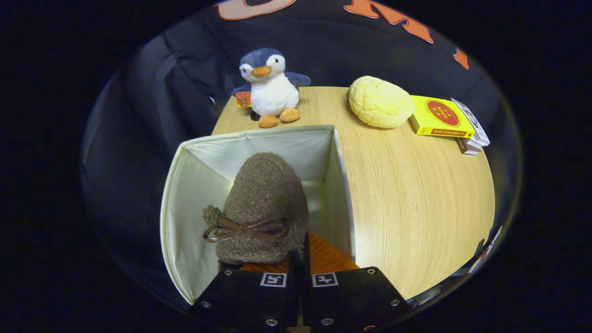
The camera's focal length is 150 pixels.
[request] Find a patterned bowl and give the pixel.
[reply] not visible
